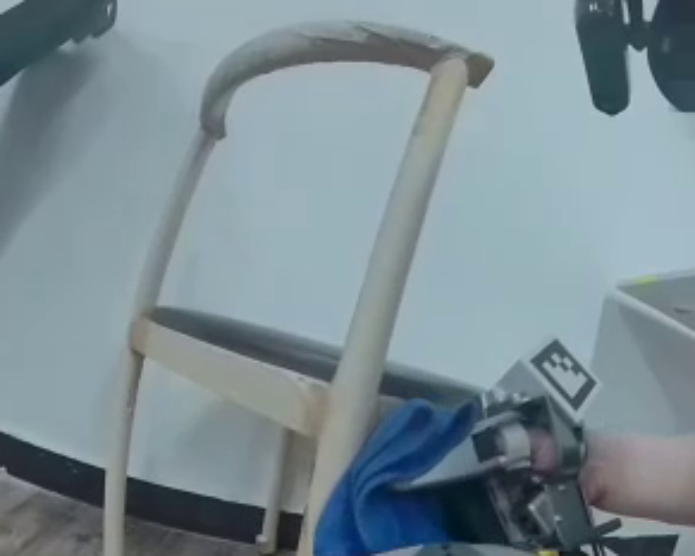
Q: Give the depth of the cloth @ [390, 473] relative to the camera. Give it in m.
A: It's 0.183 m away.
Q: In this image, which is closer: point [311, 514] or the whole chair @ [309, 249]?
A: The closer one is point [311, 514].
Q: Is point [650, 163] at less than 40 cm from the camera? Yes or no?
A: No.
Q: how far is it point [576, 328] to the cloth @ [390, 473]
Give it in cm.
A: Straight line: 77.2 cm.
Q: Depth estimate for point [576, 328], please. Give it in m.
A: It's about 0.749 m away.
